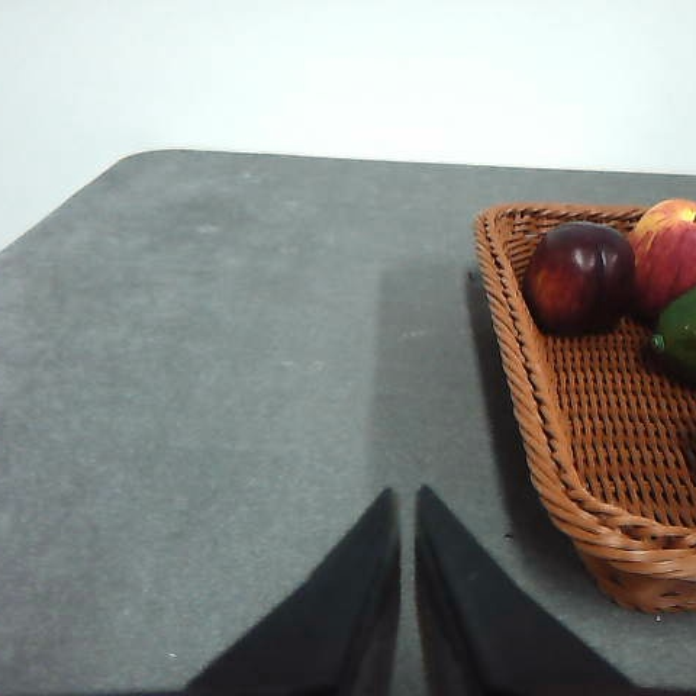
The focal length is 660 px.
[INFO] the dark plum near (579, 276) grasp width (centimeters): 6.3
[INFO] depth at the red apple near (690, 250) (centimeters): 36.6
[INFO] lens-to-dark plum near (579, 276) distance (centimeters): 36.5
